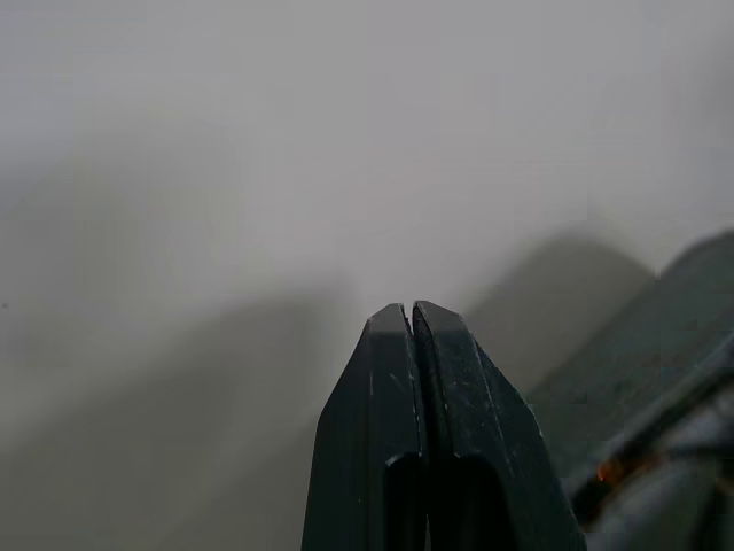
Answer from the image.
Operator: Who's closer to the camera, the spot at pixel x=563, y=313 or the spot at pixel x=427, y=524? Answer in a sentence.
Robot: That would be the spot at pixel x=427, y=524.
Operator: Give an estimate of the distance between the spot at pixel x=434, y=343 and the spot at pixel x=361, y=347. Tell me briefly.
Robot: About 0.5 inches.
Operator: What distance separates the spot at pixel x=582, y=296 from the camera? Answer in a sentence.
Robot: It's about 5.5 inches away.
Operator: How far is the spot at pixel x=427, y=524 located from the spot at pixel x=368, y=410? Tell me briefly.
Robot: Roughly 0.7 inches in a straight line.
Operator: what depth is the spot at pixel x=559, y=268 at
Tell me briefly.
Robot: Roughly 5.7 inches.
